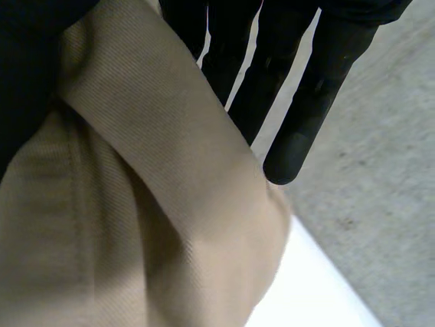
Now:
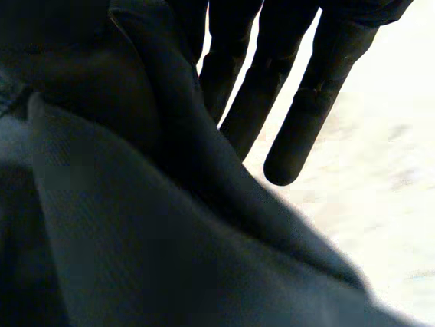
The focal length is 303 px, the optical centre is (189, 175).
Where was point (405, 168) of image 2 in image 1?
out of view
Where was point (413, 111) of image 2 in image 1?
out of view
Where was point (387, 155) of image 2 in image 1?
out of view
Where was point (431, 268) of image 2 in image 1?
out of view
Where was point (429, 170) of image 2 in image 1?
out of view
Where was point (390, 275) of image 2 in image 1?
out of view
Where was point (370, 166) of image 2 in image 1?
out of view
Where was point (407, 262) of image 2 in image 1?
out of view
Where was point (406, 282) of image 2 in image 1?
out of view
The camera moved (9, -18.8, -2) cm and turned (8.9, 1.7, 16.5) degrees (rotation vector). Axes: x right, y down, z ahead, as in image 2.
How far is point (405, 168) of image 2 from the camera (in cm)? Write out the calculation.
Same point in image 1: out of view, so can't triangulate
Depth: about 54.2 cm
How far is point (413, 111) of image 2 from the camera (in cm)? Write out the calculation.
Same point in image 1: out of view, so can't triangulate
Depth: about 54.4 cm
